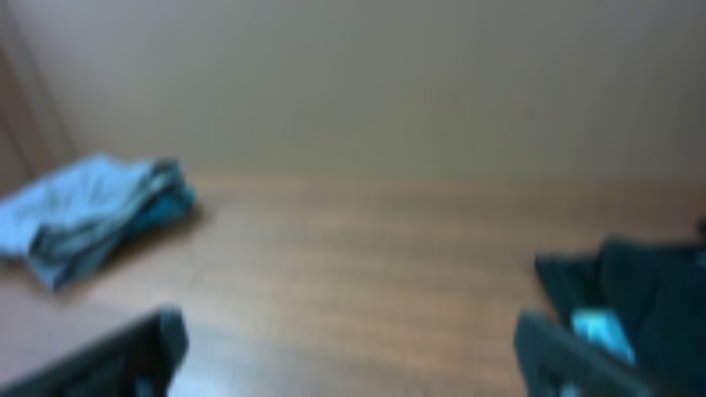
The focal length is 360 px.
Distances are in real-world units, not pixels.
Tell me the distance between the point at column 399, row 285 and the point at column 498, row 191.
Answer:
0.264 m or so.
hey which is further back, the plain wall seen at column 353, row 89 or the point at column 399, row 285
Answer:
The plain wall seen at column 353, row 89, by depth.
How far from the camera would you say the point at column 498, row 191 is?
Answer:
0.556 m or so.
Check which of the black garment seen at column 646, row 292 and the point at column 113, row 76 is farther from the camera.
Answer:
The point at column 113, row 76 is the farther one.
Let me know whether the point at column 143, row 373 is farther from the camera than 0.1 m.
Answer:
no
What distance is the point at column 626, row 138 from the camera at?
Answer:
It's about 0.499 m away.
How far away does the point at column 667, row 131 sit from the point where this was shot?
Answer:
I'd estimate 0.479 m.
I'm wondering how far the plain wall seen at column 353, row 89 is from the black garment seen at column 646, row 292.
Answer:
It comes to 0.465 m.
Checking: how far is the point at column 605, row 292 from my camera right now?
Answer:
Approximately 0.311 m.
